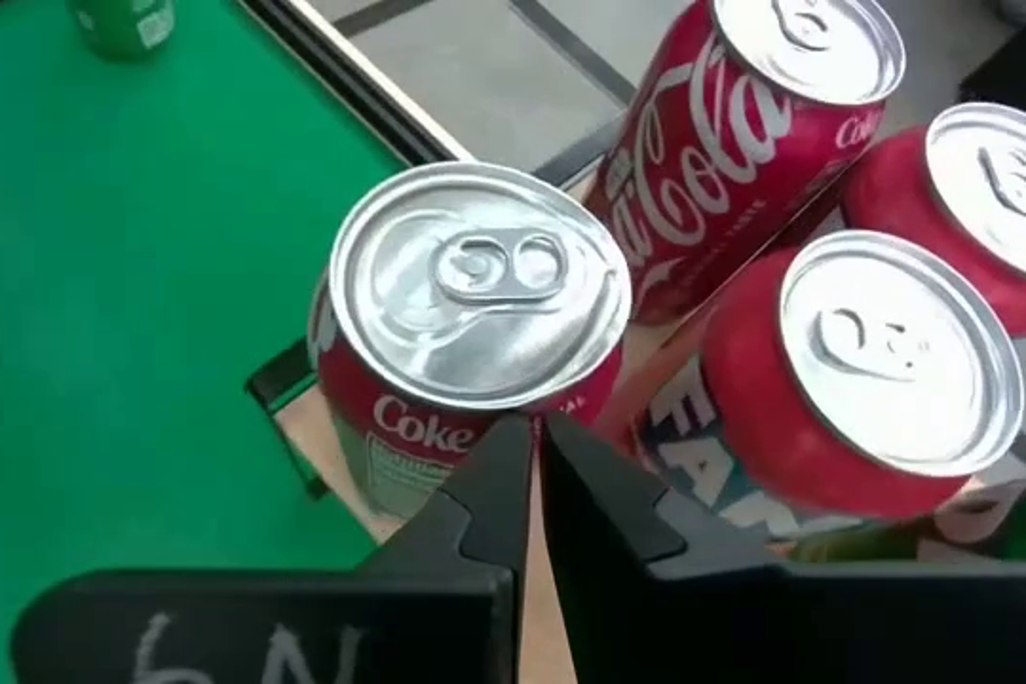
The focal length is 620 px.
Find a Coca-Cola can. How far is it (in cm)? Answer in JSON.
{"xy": [472, 314], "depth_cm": 11.3}
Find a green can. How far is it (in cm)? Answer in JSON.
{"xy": [116, 37], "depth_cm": 42.7}
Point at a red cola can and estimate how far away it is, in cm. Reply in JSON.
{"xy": [977, 183], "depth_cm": 15.0}
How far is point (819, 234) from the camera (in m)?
0.176
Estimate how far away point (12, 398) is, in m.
0.345
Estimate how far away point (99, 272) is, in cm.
38.2
